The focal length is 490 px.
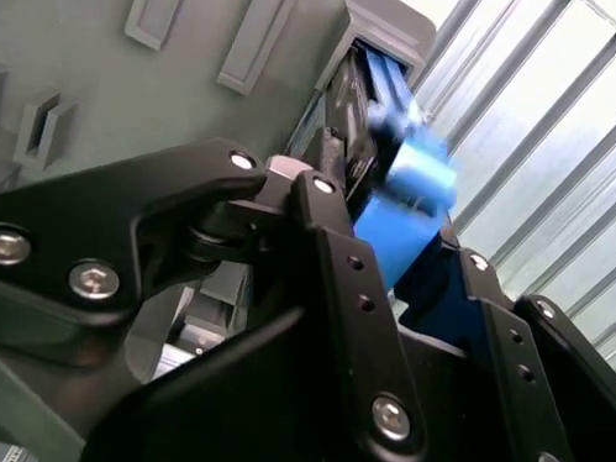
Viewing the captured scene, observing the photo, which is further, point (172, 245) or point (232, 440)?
point (172, 245)

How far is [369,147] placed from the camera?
0.130m

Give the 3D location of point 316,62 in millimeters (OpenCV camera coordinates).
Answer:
(5, -87, 249)

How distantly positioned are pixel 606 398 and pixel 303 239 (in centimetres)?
6.6

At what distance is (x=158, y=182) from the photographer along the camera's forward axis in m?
0.093

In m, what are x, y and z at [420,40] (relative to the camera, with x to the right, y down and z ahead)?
(0.057, -0.097, 0.241)

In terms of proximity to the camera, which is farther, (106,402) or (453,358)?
(453,358)

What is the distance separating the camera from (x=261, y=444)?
63 millimetres

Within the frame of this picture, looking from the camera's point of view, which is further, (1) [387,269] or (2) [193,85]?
(2) [193,85]

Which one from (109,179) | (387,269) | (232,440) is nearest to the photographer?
(232,440)

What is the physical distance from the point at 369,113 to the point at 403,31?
118 millimetres

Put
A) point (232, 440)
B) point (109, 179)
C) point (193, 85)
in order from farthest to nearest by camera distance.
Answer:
point (193, 85) > point (109, 179) > point (232, 440)

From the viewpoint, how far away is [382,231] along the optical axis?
12.6 centimetres

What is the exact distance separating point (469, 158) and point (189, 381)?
0.252 metres

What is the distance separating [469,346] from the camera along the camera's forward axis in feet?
0.311

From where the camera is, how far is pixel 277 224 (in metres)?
0.112

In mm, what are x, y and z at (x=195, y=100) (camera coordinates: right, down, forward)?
(-60, -70, 263)

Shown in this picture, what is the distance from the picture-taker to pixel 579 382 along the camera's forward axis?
97 millimetres

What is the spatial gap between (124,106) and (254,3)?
3.64 inches

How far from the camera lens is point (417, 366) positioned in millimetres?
85

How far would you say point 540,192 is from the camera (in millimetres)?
294

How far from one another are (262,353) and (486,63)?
23.3 cm

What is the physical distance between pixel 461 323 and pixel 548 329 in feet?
0.070
